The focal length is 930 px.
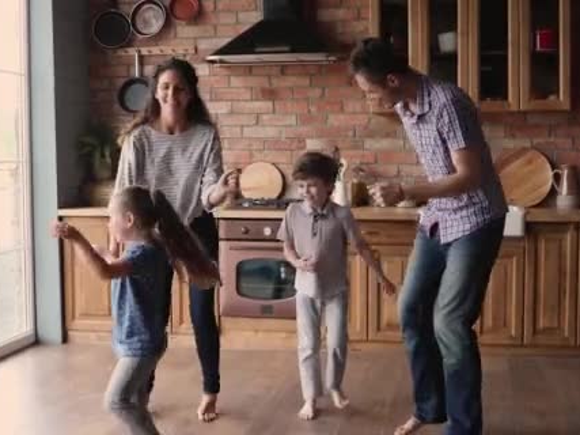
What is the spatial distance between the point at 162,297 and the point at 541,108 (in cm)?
262

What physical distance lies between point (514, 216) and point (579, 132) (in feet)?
2.77

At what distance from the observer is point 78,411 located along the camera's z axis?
378cm

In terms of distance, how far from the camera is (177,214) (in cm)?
313

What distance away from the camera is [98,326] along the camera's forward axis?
5082 millimetres

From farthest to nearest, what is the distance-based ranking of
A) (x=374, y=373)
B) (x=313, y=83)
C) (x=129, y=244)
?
(x=313, y=83) > (x=374, y=373) > (x=129, y=244)

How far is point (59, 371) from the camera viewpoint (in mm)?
4466

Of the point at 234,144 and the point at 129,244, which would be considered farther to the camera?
the point at 234,144

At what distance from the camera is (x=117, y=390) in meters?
2.78

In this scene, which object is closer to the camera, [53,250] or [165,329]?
[165,329]

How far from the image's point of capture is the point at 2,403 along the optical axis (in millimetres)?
3921

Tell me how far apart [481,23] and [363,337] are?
175 centimetres

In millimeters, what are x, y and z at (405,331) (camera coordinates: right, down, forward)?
(400, 392, 3220)

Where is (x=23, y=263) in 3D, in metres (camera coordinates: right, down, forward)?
(-1.44, 0.25, 5.06)

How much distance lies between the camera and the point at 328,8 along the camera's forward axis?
5.22m

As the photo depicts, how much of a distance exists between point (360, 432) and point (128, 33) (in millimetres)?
2972

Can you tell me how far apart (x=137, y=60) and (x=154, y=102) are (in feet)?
6.81

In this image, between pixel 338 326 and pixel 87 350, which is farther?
pixel 87 350

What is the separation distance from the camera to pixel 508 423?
3.58 metres

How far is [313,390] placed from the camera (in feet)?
11.9

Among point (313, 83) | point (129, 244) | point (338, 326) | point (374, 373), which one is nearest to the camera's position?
point (129, 244)

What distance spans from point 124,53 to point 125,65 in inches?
2.9

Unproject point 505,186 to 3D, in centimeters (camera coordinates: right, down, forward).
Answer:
(118, -17, 508)
